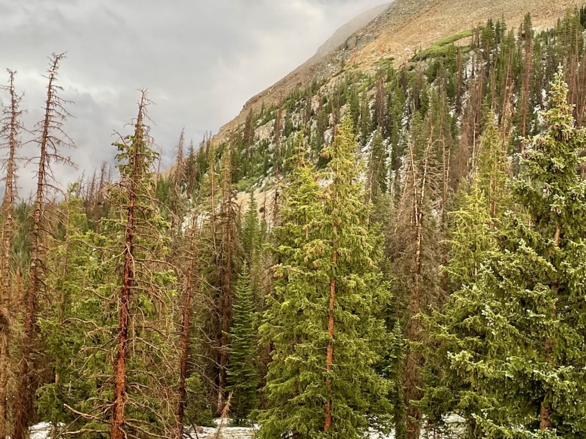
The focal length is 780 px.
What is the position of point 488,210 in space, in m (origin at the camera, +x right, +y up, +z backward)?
(7.70, 0.37, -30.80)

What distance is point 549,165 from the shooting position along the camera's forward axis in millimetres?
16303

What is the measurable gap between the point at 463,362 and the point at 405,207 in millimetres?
19398

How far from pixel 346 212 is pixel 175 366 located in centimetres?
780

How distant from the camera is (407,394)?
1379 inches

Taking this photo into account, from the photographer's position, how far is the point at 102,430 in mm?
20326

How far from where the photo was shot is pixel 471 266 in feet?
90.6

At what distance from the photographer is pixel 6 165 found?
92.9ft

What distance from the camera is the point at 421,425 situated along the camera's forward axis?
37515mm

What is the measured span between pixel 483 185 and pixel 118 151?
70.3 feet

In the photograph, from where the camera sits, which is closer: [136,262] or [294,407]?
[136,262]

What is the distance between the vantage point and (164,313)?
73.5 ft

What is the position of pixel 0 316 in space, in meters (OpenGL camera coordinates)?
(-10.94, -3.52, -30.36)

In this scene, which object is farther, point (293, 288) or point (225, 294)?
point (225, 294)

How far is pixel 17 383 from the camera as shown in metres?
32.0

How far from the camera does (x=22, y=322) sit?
3161 centimetres

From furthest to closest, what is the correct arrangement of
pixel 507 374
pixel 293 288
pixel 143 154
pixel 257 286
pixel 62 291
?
pixel 257 286 > pixel 62 291 > pixel 293 288 > pixel 143 154 > pixel 507 374

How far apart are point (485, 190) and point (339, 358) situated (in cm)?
1303

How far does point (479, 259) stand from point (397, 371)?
12.4 m

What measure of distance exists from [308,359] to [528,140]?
13.2 m

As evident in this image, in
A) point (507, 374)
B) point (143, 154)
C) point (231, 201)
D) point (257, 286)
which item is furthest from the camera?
point (257, 286)

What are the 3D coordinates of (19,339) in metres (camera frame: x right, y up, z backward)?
(-10.50, -4.52, -31.36)

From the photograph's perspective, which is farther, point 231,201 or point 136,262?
point 231,201
